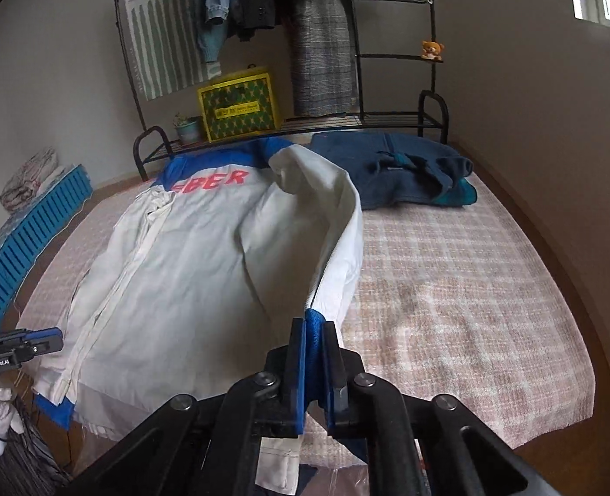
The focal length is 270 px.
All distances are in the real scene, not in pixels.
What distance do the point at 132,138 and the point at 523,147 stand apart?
233.3cm

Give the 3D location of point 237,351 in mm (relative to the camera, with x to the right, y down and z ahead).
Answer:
(-75, 113, 274)

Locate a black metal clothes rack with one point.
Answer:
[361,58]

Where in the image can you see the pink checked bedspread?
(458, 285)

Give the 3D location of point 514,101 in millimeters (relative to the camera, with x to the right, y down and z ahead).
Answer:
(927, -668, 783)

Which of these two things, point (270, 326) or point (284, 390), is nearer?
point (284, 390)

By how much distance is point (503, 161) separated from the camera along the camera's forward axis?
1002 mm

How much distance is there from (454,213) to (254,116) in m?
0.912

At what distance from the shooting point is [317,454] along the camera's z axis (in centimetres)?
19.5

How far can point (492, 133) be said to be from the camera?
41.16 inches

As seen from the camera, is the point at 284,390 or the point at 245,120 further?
the point at 245,120

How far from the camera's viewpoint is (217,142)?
1109mm

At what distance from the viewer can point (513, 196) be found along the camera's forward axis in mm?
961

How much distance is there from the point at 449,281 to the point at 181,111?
1.671m

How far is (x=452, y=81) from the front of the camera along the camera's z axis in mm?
1275

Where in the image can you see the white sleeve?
(332, 232)

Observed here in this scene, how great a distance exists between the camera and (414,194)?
0.400m

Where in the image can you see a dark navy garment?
(411, 171)

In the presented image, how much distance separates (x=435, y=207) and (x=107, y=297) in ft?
1.927

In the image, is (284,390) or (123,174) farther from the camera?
(123,174)

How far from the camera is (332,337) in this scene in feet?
0.346
